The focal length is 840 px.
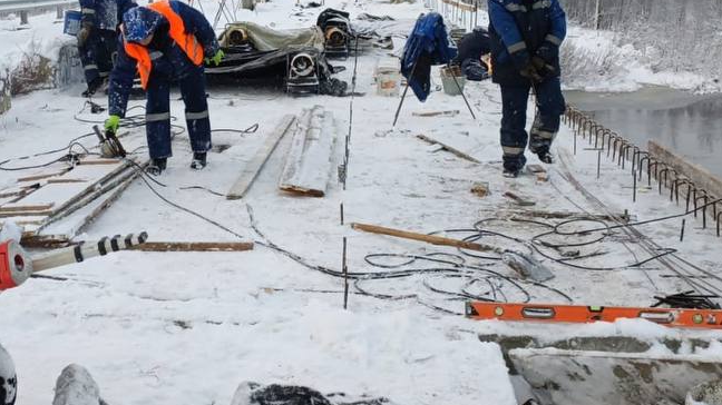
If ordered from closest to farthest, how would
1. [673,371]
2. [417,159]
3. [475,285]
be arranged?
[673,371] < [475,285] < [417,159]

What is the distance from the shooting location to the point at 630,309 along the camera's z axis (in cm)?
438

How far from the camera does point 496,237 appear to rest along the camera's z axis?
20.8 feet

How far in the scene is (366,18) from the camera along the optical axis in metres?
20.8

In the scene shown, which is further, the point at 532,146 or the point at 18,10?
the point at 18,10

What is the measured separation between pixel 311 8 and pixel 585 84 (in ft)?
31.8

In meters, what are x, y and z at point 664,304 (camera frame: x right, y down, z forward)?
(1.63, 0.54, 4.89)

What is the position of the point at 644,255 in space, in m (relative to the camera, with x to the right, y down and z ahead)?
(1.96, 0.35, 6.25)

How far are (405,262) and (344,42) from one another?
1105 cm

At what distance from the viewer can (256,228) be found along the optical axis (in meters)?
6.12

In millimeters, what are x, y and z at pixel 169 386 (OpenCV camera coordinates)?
(-796, 764, 3474)

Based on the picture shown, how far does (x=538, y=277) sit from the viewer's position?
217 inches

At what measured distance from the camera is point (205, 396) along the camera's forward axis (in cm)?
341

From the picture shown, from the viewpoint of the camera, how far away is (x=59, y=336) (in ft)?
12.9

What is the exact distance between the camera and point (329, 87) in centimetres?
1236

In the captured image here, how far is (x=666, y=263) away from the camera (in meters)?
6.07

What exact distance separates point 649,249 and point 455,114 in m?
4.96

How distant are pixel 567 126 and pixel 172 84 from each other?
6.37 meters

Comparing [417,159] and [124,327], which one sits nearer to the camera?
[124,327]

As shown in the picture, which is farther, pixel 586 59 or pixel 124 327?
pixel 586 59

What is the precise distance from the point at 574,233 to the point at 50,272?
12.4 ft

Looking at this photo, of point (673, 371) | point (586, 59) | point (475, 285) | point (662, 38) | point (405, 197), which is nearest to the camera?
point (673, 371)

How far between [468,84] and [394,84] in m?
1.70
